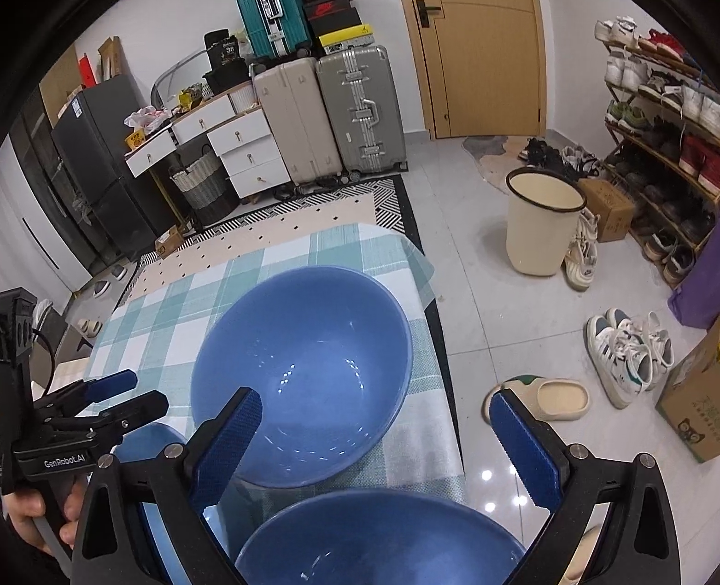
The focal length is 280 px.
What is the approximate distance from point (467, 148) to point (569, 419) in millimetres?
1797

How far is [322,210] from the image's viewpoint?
148.8cm

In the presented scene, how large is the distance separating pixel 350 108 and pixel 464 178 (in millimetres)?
738

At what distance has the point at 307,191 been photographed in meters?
1.668

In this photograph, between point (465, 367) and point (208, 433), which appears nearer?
point (208, 433)

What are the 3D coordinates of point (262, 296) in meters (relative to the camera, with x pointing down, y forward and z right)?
(0.003, 0.254, -0.091)

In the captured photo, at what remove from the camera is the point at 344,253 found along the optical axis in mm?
406

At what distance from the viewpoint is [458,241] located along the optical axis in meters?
1.089

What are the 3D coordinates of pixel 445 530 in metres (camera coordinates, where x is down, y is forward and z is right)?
(0.143, 0.119, 0.050)

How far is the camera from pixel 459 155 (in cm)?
162.8

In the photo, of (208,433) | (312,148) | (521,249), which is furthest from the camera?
(312,148)

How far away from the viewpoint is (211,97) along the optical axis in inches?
48.30

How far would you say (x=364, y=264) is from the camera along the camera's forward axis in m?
0.382

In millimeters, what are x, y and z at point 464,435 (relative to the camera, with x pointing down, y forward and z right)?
(363, 621, 265)

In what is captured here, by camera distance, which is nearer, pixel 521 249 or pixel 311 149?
pixel 521 249

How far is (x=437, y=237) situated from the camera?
1131 millimetres

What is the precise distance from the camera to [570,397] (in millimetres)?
562

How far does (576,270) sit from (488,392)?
0.551m

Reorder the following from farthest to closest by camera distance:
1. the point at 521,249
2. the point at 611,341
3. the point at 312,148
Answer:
the point at 312,148
the point at 521,249
the point at 611,341

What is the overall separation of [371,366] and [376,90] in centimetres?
150.0

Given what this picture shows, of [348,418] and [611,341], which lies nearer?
[348,418]

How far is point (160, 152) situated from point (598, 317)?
7.746 feet

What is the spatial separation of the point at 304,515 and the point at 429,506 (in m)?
0.076
